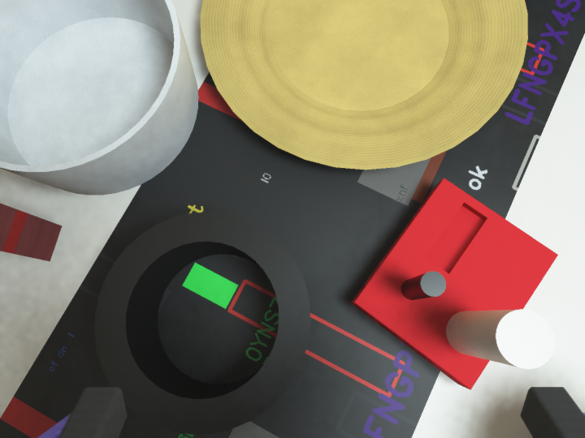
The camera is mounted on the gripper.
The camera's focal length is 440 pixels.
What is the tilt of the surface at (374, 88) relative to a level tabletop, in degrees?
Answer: 0°.
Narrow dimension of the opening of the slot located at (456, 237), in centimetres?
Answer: 1.6 centimetres.
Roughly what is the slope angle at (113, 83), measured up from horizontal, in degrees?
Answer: 0°.
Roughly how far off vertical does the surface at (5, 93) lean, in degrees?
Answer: 7°.
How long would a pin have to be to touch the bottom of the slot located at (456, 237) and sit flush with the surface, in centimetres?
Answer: 0.6 centimetres.
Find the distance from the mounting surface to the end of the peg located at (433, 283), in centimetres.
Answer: 4.3 centimetres.
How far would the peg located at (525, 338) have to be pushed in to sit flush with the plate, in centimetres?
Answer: 6.5 centimetres.
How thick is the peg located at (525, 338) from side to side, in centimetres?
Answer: 2.3 centimetres.
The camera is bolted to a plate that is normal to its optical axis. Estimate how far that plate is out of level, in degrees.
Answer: 13°.
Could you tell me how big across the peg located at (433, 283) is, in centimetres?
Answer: 1.2 centimetres.
